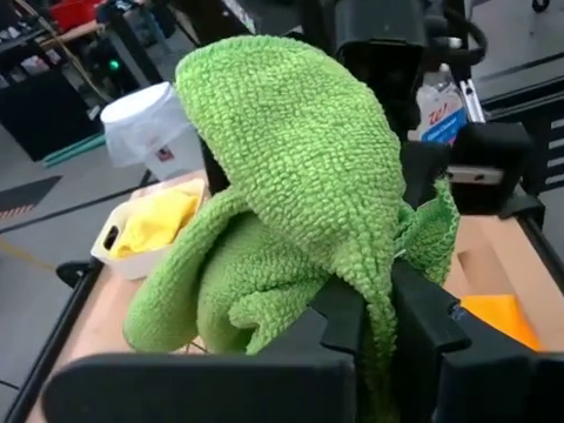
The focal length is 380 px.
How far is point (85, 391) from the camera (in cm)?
3.5
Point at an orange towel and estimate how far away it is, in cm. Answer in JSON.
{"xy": [496, 309], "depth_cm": 40.5}
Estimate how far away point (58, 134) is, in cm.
408.2
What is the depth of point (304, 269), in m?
0.10
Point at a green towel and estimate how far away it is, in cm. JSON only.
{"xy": [311, 219], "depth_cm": 8.9}
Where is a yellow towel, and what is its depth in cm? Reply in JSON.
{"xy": [154, 223], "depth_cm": 65.0}
